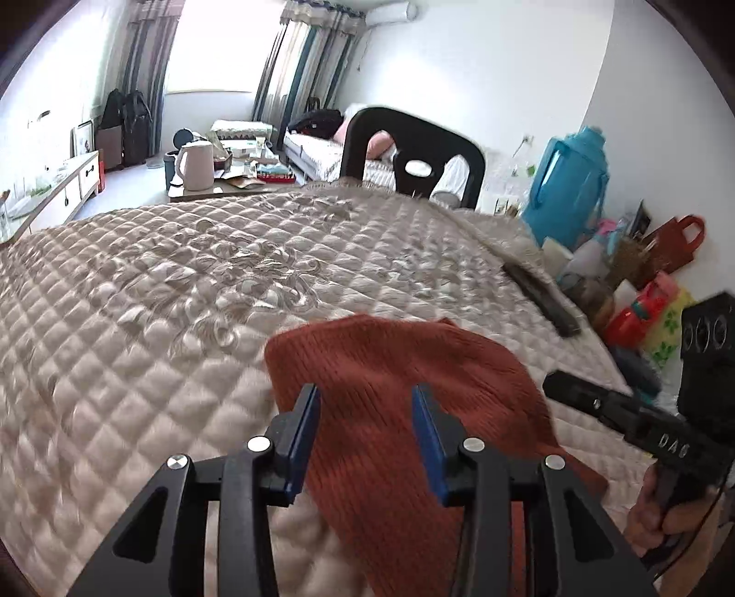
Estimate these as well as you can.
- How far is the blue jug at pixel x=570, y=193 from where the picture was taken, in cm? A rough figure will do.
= 45
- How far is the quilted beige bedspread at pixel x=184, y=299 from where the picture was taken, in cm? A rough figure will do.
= 20
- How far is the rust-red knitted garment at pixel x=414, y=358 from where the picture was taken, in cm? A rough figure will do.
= 17
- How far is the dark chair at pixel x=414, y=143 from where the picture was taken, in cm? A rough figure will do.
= 51
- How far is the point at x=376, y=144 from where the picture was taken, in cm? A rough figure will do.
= 227
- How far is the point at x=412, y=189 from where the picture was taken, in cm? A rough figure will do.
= 58
